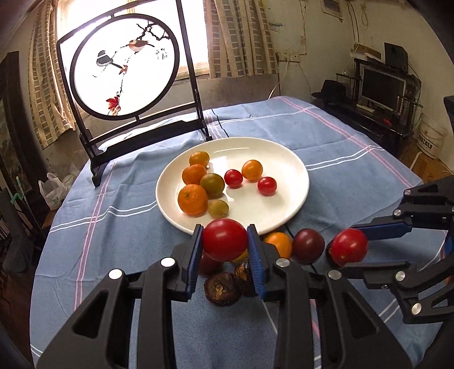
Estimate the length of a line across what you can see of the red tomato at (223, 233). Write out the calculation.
Physical size ≈ 2.8 cm
Endpoints: (221, 218), (228, 261)
Size in pixels = sqrt((228 - 221)^2 + (261 - 218)^2) = 44 px
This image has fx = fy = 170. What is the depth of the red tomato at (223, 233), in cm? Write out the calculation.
Depth = focal length * physical size / size in pixels = 170 * 2.8 / 44 = 10.8 cm
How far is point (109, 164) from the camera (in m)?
0.458
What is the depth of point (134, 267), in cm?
20.5
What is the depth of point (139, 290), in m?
0.064
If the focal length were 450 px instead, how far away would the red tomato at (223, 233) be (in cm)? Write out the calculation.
Depth = focal length * physical size / size in pixels = 450 * 2.8 / 44 = 28.6 cm
